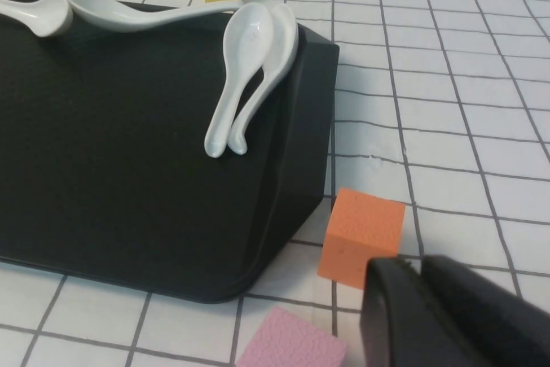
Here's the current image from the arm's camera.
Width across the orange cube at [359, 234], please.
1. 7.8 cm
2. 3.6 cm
2
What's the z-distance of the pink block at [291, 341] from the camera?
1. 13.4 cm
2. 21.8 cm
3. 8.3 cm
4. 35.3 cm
2
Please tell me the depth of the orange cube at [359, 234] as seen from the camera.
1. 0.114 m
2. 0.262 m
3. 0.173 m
2
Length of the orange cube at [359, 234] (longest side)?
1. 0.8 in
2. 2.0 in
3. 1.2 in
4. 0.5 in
2
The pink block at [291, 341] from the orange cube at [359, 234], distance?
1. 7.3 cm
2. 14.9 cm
1
